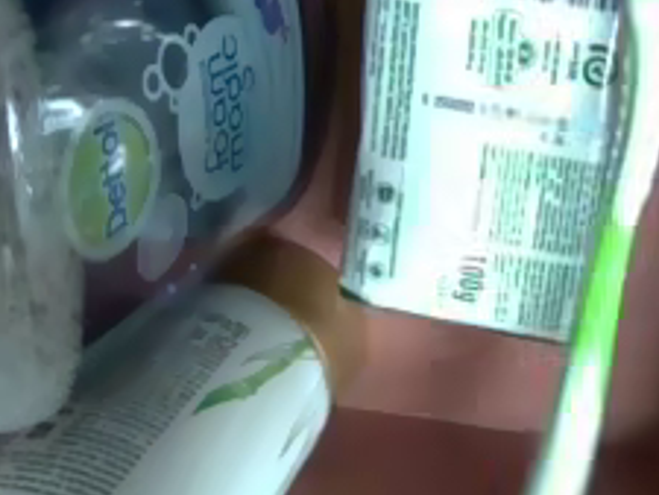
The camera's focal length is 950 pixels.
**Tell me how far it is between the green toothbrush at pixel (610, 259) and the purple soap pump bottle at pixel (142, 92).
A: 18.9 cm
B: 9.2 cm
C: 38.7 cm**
B

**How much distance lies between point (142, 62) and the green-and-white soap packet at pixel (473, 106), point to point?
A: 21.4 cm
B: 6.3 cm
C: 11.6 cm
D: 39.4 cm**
B

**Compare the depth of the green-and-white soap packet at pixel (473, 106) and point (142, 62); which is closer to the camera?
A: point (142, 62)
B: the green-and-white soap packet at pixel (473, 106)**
A

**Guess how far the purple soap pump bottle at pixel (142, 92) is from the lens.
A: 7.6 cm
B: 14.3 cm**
B

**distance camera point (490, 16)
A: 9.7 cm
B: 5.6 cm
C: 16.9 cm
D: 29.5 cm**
C

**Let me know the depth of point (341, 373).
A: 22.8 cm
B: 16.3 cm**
A

